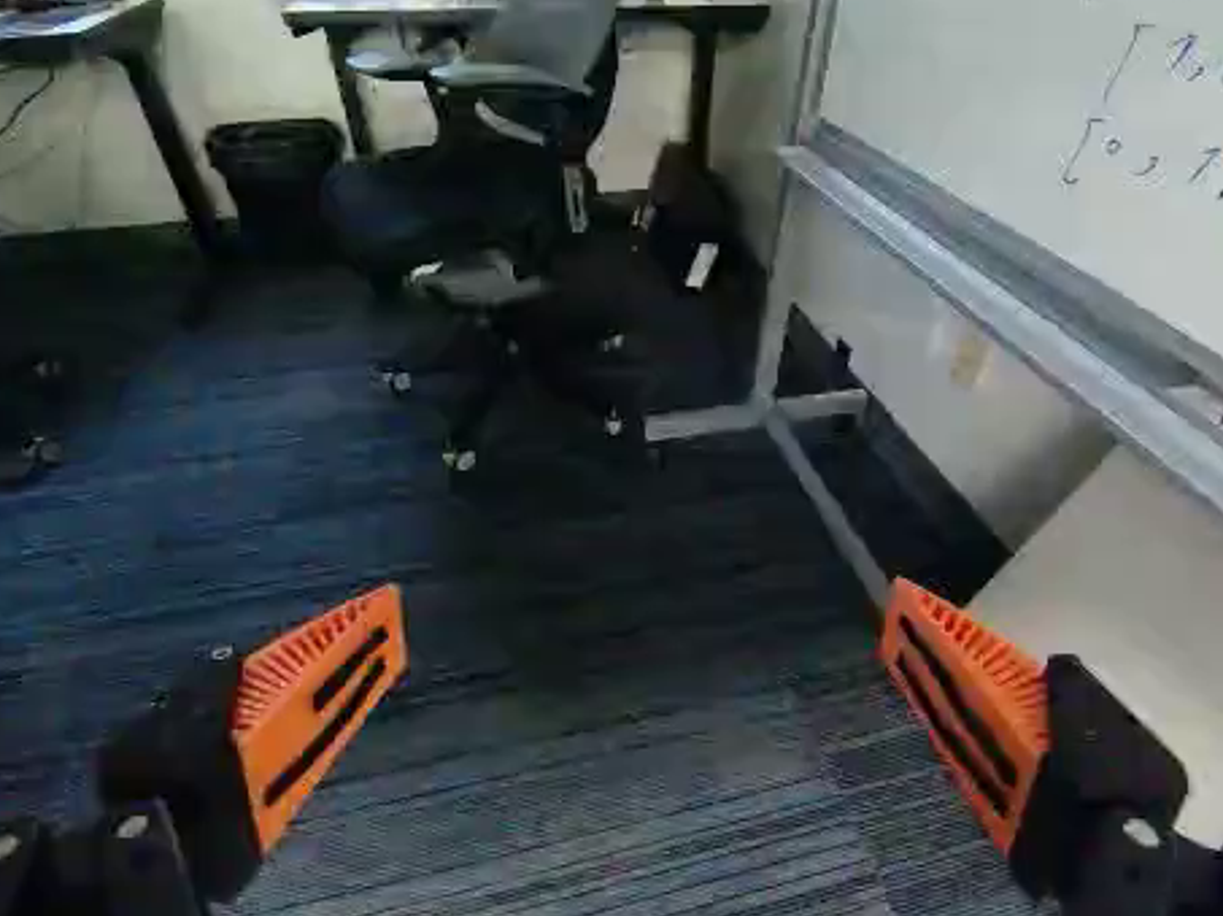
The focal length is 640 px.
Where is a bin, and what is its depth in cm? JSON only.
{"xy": [276, 176], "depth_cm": 198.4}
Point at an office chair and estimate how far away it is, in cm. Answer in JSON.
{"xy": [514, 77], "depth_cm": 94.2}
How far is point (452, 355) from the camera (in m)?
1.76
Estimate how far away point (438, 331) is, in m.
1.87
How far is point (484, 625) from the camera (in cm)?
115.7
